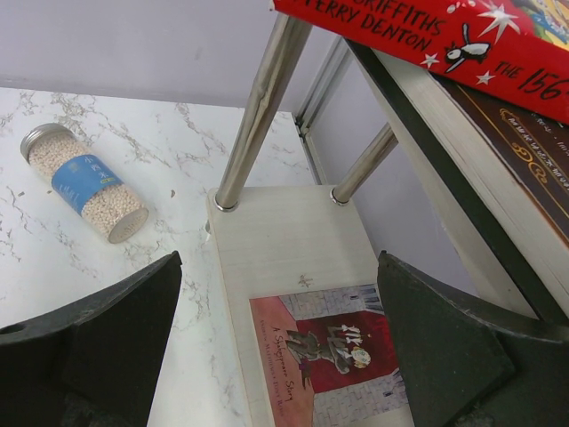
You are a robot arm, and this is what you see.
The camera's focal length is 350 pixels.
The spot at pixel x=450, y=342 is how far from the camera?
0.086 m
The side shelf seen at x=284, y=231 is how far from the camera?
0.414 m
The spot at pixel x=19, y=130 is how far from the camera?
0.441 m
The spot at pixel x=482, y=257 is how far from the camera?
0.093 m
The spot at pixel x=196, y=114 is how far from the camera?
0.558 m
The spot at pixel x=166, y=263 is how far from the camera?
0.133 m
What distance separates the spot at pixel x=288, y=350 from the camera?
0.334 m
